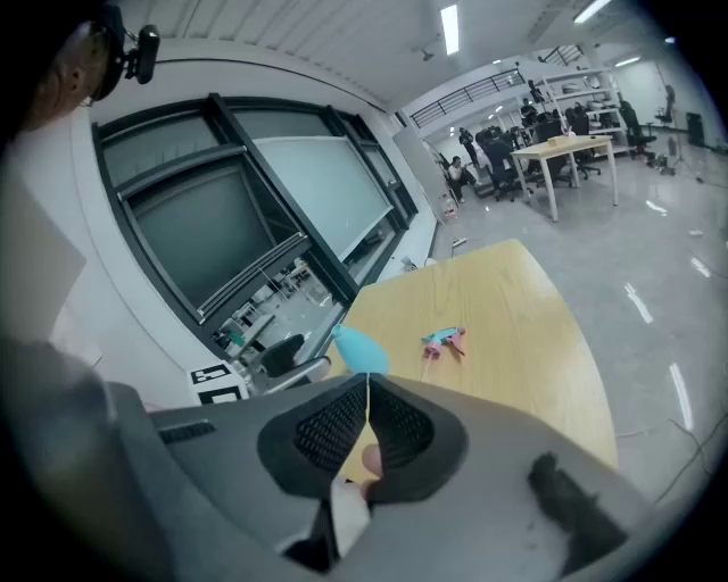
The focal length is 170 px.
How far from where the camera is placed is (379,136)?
2554 mm

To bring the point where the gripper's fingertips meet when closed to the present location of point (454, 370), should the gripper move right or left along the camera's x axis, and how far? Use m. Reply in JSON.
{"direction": "right", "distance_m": 0.163}

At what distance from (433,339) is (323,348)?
3.510 ft

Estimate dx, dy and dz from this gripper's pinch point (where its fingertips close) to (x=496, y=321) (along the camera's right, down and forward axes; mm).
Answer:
(263, 7, 184)

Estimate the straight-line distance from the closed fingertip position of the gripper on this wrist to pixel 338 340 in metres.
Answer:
0.215

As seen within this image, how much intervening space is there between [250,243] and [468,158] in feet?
16.009

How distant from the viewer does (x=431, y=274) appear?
0.544m

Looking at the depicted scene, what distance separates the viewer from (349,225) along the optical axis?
5.561ft

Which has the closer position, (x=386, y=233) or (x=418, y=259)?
(x=418, y=259)

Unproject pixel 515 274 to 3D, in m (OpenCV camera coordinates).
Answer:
(0.356, -0.039, 0.335)

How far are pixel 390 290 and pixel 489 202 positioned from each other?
11.224ft

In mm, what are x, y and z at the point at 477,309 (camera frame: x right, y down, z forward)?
(241, 42, 339)

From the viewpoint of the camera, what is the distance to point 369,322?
1.751ft

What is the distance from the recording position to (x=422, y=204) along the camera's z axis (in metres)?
3.097

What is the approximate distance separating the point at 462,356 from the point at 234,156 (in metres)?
1.580

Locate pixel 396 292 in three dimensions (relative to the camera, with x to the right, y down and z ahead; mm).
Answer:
(99, 7, 579)

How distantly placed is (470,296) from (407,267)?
1.179 meters

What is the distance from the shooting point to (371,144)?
238.9 centimetres

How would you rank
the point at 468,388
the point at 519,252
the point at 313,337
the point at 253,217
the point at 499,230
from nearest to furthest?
the point at 468,388, the point at 519,252, the point at 253,217, the point at 313,337, the point at 499,230

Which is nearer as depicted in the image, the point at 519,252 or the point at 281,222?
the point at 519,252

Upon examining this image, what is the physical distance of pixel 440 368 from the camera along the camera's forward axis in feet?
0.948

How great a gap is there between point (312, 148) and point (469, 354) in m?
2.163

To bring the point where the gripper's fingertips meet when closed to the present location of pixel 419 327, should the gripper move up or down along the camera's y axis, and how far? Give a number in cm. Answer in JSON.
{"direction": "down", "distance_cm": 3.7}

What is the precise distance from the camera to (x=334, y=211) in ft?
5.141

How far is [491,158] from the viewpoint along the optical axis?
2.059 m

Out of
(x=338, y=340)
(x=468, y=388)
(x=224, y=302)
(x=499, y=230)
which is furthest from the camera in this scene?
(x=499, y=230)

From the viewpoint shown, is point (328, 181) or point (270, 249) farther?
point (328, 181)
